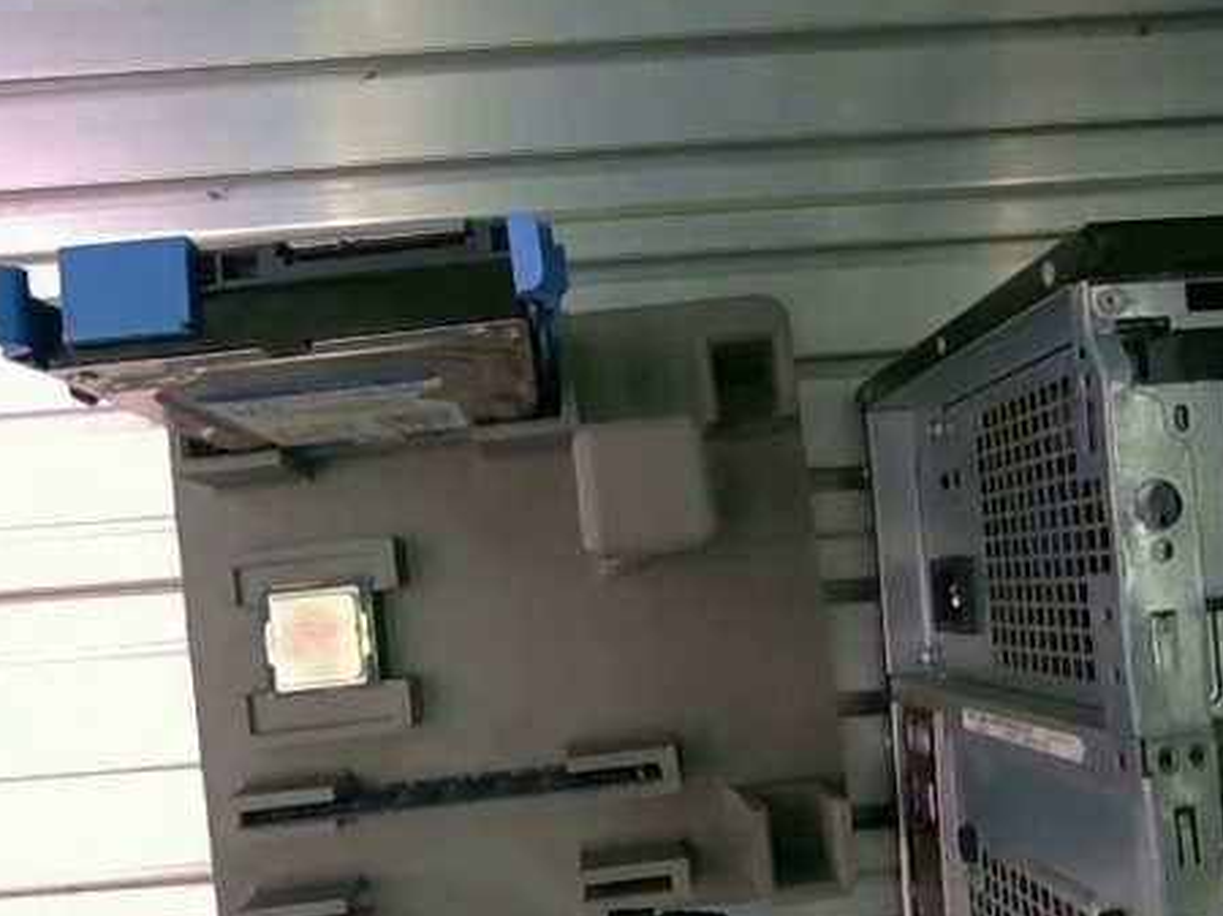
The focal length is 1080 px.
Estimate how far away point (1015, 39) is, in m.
0.390
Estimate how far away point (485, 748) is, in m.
0.366
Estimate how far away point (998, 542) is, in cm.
30.4
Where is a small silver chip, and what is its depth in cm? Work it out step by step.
Location: (316, 626)
Edge pixels: (264, 641), (373, 634)
Size in the image = √((373 - 264)² + (641 - 634)²) = 109 px
Actual size ≈ 3.6 cm
Depth = focal length × actual size / size in the image = 1080 × 3.6 / 109 = 35.7 cm
